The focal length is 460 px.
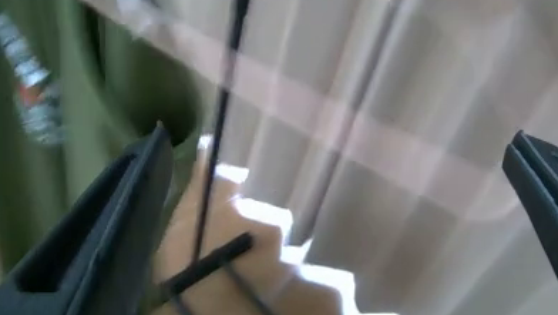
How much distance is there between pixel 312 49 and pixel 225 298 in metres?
0.609

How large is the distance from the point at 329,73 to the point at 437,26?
0.238m

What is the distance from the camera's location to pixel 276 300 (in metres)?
1.103

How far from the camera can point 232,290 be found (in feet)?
3.631

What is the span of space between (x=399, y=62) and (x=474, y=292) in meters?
0.483

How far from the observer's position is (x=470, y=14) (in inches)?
25.26

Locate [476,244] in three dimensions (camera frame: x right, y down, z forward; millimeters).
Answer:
(363, 160, 826)

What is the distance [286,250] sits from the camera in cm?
119.5

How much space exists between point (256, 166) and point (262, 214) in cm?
15.2

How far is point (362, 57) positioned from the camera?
0.802m

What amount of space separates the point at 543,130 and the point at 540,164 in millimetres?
590

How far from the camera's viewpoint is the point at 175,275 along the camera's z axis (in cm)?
111.4

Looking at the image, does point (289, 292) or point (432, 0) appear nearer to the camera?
point (432, 0)

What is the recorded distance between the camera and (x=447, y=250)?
2.889 feet

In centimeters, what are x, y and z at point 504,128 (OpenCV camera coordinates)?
(34.8, -4.4, 69.1)

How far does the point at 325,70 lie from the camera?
2.863 feet

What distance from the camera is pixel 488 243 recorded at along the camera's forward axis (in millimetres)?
806

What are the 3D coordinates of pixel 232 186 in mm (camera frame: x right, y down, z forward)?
(-127, 81, 1301)

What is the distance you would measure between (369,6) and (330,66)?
0.145 metres

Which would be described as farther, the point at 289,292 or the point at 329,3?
the point at 289,292
